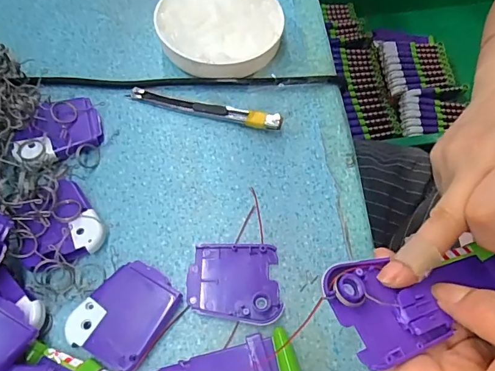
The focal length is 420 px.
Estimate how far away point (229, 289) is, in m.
0.279
